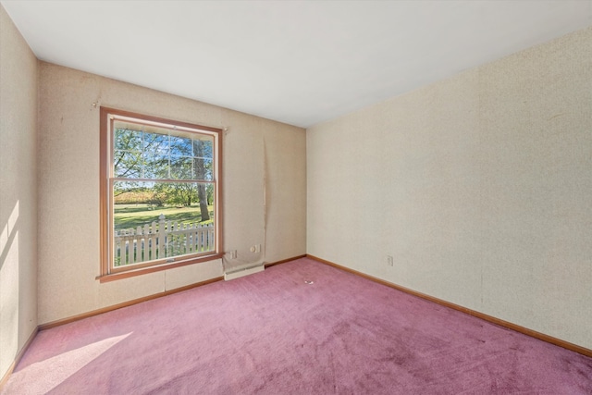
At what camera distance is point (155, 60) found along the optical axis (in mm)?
2105

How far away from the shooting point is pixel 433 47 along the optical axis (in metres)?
1.94

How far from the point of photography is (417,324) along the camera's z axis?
214cm

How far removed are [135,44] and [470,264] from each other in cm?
381

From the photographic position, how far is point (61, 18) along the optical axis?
1.60 m

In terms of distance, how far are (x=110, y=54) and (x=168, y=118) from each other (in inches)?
33.7

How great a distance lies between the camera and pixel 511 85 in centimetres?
205

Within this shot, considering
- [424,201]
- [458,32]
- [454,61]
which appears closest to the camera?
[458,32]

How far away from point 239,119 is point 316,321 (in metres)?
2.97

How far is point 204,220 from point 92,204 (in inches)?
49.4

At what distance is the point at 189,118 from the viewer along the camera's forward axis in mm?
2973

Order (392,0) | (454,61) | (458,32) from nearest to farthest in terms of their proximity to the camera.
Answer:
(392,0)
(458,32)
(454,61)

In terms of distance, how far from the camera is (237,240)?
3.43 meters

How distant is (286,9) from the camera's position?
1.52m

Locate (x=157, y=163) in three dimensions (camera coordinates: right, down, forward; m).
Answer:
(-1.76, -0.44, 2.80)

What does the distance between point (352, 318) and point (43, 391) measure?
237cm

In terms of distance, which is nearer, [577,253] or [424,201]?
[577,253]

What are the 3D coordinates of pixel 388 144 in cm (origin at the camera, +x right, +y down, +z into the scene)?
(128, -73, 302)

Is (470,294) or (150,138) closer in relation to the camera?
(470,294)

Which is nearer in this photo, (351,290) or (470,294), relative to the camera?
(470,294)

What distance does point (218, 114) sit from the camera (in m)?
3.23

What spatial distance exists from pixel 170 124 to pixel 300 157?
222 centimetres

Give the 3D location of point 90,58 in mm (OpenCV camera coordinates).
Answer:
(-1942, -1309, 2072)
